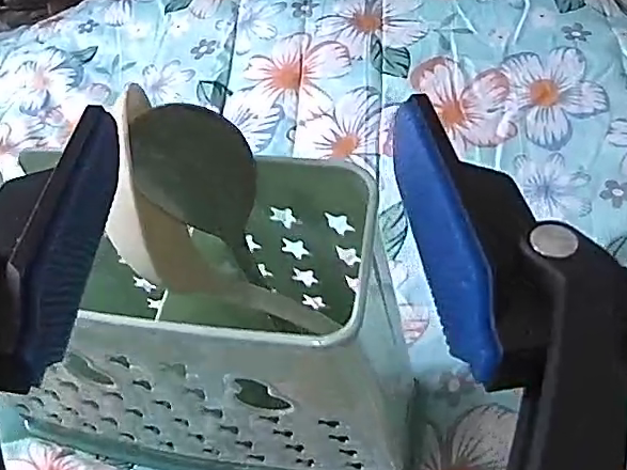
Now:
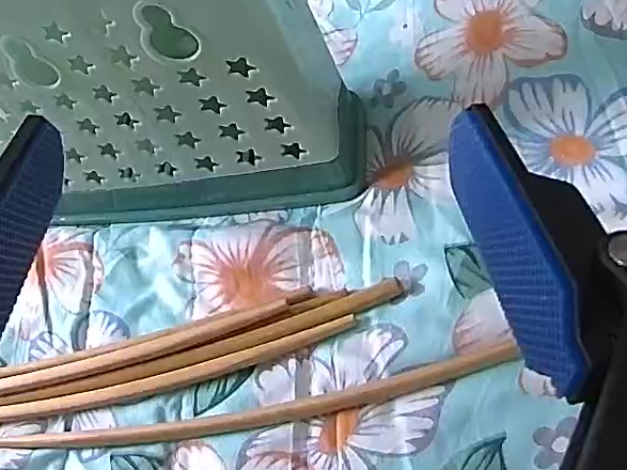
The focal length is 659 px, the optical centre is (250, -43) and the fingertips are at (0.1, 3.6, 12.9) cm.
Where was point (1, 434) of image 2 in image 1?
out of view
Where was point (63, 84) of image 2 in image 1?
[118, 388]
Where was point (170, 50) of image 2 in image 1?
[256, 403]
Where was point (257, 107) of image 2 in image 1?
[334, 442]
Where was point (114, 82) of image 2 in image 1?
[180, 402]
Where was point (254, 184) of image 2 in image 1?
out of view
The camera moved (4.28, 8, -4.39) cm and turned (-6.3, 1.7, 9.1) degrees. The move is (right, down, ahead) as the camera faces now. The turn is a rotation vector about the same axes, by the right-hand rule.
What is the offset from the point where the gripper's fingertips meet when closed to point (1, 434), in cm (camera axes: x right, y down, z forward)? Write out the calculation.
Same point in image 1: out of view, so can't triangulate
Depth ≈ 21.2 cm
Right of the camera ≈ -10.7 cm
Down from the camera ≈ 20.4 cm
From the fingertips = (right, down, depth) - fingertips = (-10.7, 20.4, 21.2) - (0.1, 3.6, 12.9) = (-10.8, 16.8, 8.3) cm
Would closing now pinch that exact spot? no
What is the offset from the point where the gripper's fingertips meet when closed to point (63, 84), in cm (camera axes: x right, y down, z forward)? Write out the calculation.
Same point in image 1: (118, 388)
Lens distortion: too large to triangulate
Depth ≈ 23.9 cm
Right of the camera ≈ -7.1 cm
Down from the camera ≈ 4.8 cm
From the fingertips = (right, down, depth) - fingertips = (-7.1, 4.8, 23.9) - (0.1, 3.6, 12.9) = (-7.2, 1.2, 11.0) cm
Would closing now pinch that exact spot? no
